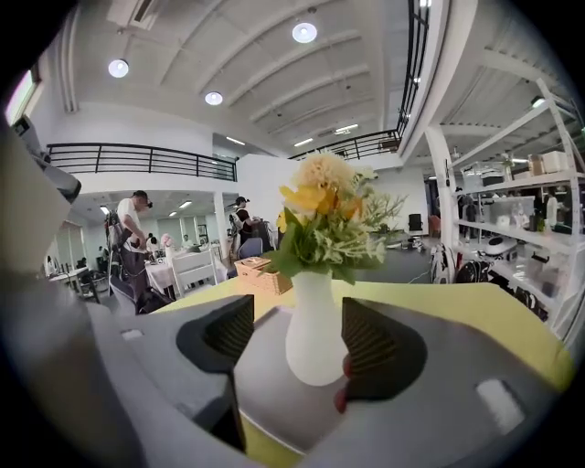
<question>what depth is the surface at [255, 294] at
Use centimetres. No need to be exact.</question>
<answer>54</answer>
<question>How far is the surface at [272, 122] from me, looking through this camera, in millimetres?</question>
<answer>5158</answer>
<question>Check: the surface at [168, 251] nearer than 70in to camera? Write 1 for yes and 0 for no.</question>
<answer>1</answer>
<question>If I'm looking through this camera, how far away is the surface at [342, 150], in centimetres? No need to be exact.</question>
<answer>450</answer>
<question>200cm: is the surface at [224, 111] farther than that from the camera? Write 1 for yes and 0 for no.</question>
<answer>1</answer>
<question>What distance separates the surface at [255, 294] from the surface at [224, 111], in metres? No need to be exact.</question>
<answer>6.56</answer>
